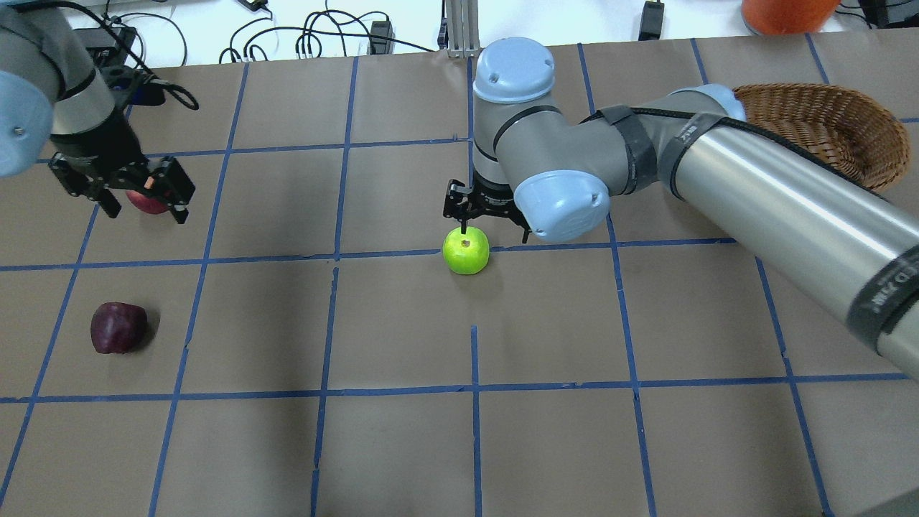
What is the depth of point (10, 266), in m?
0.922
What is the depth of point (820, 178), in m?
0.341
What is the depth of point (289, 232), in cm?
91.8
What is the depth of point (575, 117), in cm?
98.8
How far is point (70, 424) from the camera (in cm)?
79.9
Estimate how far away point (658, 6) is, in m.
1.186
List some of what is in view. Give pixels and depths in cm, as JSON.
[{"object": "dark purple apple", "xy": [117, 327], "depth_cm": 79.0}, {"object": "aluminium frame post", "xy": [463, 39], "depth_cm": 102.6}, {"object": "black power brick", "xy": [378, 46], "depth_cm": 116.8}, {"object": "black power adapter", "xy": [651, 21], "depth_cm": 115.7}]
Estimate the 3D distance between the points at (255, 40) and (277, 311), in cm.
72.4
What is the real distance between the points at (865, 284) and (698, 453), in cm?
52.8
